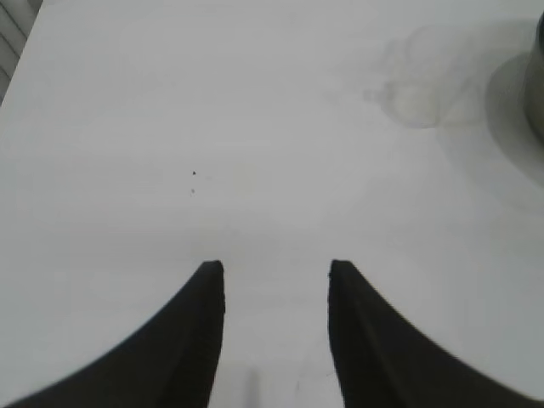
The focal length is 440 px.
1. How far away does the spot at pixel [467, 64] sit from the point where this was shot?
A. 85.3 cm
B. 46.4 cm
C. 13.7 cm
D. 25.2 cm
B
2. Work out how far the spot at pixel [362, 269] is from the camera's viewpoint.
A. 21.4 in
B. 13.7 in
B
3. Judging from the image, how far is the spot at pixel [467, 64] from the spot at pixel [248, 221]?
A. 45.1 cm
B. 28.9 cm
B
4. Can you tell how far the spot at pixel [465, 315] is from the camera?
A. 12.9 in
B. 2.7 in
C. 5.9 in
A
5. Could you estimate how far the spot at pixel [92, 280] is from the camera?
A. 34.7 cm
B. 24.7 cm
A
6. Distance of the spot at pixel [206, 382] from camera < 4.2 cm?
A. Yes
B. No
B
